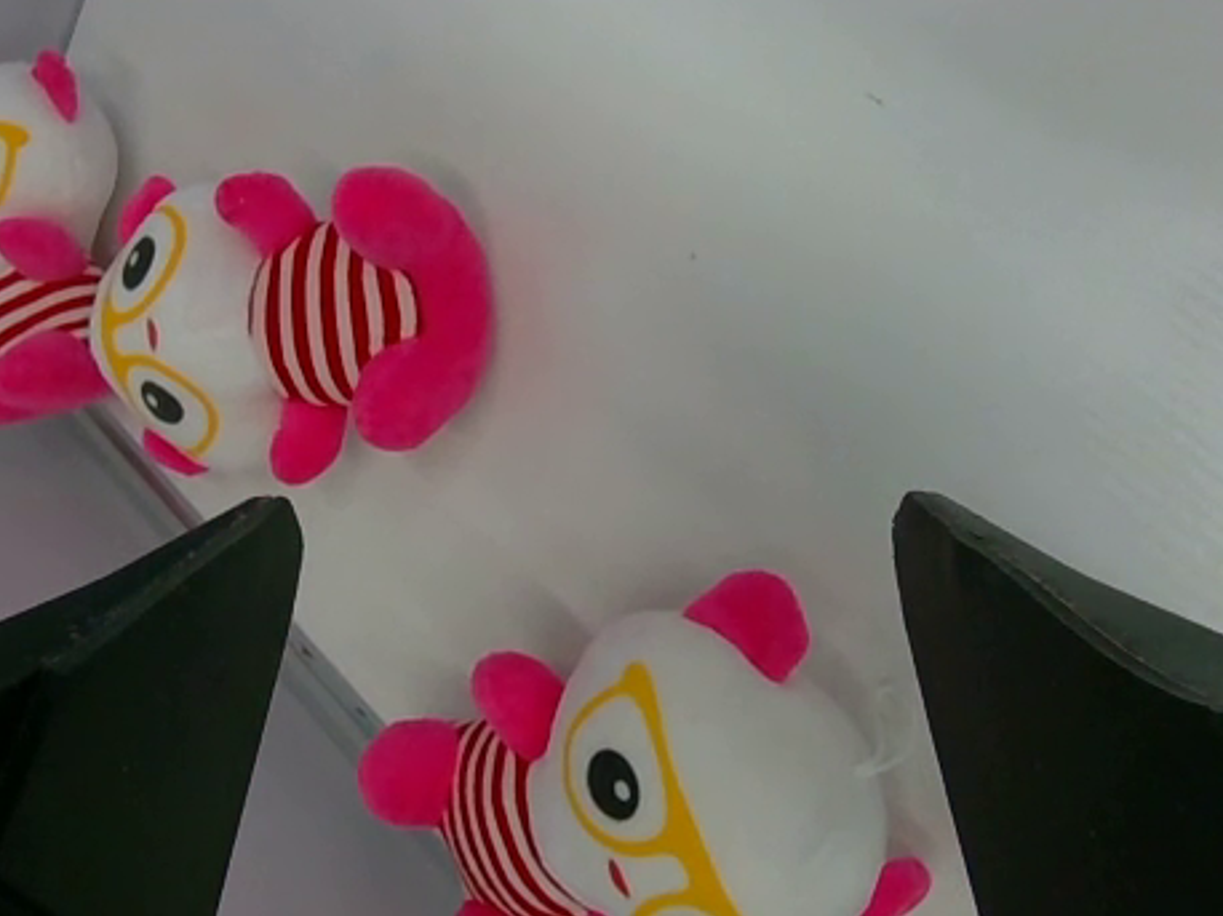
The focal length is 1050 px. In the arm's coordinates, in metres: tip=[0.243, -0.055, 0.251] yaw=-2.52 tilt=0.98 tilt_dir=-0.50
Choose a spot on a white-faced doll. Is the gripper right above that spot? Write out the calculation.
White-faced doll: pixel (652, 818)
Where the gripper would land: (984, 430)
Gap right in the picture ≈ -0.078 m
Gap up in the picture ≈ -0.118 m
Picture right, in the arm's axes = (cos(yaw), sin(yaw)) = (cos(-2.52), sin(-2.52)) = (-0.813, -0.582)
Picture up, in the arm's axes = (-sin(yaw), cos(yaw)) = (0.582, -0.813)
Move = gap right · picture right + gap up · picture up = -0.078 · (-0.813, -0.582) + (-0.118) · (0.582, -0.813) = (-0.005, 0.141) m
Target = tip + move = (0.243, -0.055) + (-0.005, 0.141) = (0.238, 0.086) m
Distance to move = √((-0.005)² + 0.141²) = 0.141 m
Lined up (within 0.02 m)? 0.141 ≥ 0.02, so no
